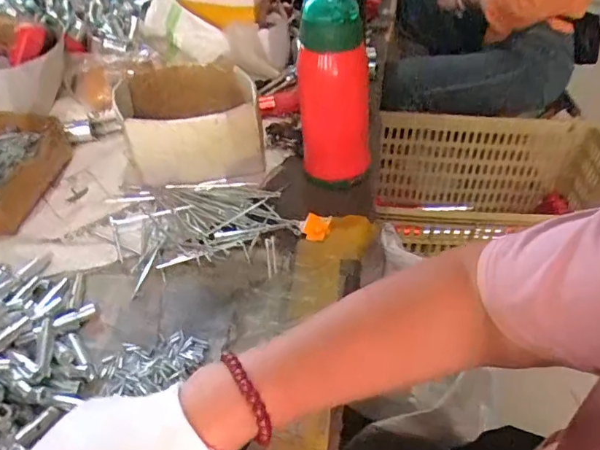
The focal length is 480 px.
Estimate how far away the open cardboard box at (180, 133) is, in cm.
60.2
